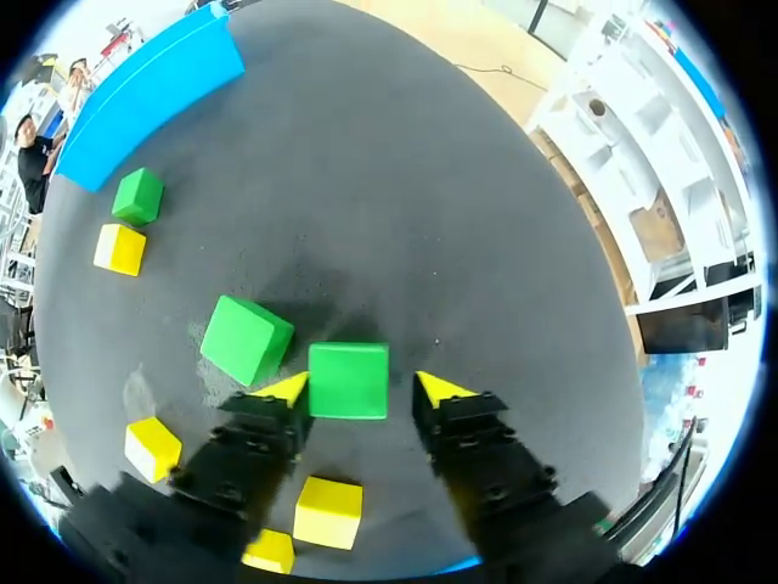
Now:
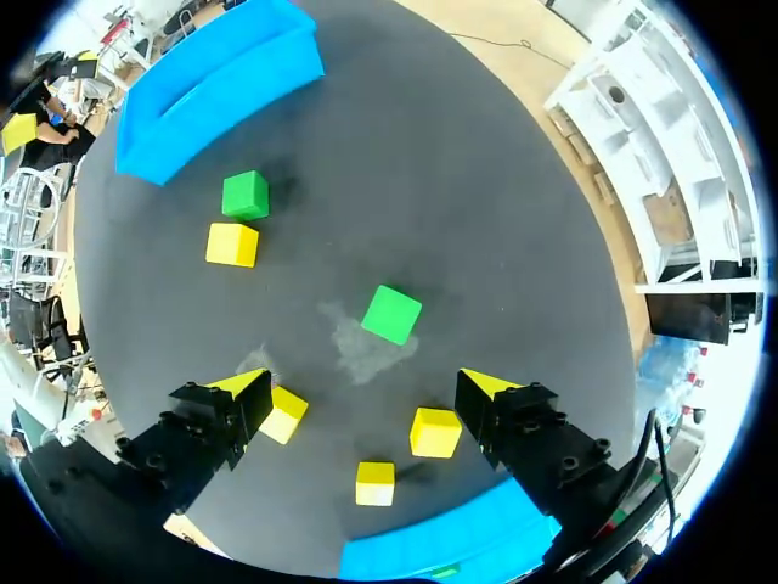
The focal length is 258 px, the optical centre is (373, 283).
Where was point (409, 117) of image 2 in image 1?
[316, 99]
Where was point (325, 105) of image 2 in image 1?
[234, 100]
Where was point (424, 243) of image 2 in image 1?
[306, 244]
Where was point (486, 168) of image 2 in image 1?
[407, 144]
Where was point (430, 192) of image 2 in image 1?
[323, 178]
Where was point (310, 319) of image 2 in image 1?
[176, 340]
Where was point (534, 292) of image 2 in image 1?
[483, 314]
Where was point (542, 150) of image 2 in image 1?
[493, 125]
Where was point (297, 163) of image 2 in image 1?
[191, 162]
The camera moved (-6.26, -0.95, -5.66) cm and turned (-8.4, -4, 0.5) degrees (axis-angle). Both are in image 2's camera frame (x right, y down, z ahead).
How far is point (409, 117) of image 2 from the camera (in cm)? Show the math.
In image 1: (316, 99)
Lens distortion: too large to triangulate
Depth ~ 18.5 cm
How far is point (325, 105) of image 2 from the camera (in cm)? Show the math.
In image 1: (234, 100)
Lens distortion: too large to triangulate
Depth ~ 19.1 cm
